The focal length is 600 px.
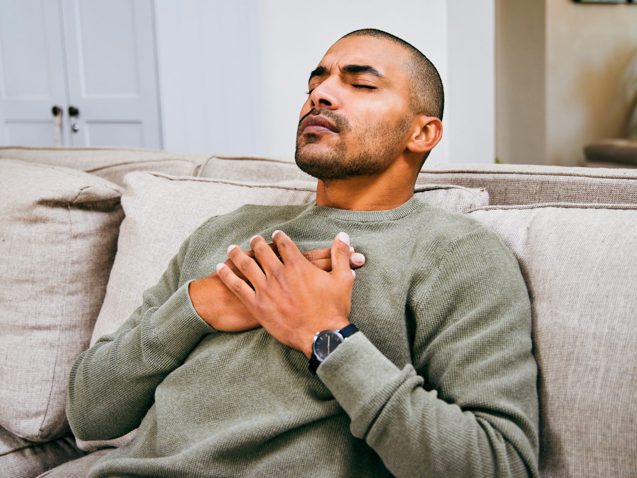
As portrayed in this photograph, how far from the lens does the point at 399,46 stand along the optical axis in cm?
107

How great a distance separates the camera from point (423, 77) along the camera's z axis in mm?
1069

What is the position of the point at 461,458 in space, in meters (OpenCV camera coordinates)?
(0.16, 0.25, 0.68)

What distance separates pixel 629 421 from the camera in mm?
715

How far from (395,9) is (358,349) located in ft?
7.48

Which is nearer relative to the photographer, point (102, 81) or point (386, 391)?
point (386, 391)

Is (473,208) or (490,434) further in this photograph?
(473,208)

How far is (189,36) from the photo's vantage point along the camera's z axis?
2.78 m

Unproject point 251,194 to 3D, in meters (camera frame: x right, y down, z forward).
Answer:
(-0.14, -0.09, 1.23)

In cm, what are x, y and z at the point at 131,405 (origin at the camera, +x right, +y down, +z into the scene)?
(-30, 26, 95)

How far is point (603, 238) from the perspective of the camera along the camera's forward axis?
83 centimetres

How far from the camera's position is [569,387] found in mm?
768

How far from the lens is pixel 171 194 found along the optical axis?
4.20ft

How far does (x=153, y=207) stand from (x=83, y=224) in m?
0.19

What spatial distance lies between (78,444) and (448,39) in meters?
2.19

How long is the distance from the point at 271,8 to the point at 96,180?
6.24ft

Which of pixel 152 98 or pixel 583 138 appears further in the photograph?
pixel 583 138

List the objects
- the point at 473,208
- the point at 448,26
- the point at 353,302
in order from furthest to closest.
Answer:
the point at 448,26, the point at 473,208, the point at 353,302

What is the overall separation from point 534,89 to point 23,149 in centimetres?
384

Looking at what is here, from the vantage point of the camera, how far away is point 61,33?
3012 millimetres

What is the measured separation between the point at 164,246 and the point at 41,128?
2.42 meters

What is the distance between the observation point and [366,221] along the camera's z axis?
967 mm

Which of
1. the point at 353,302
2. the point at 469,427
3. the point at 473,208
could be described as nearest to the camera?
the point at 469,427
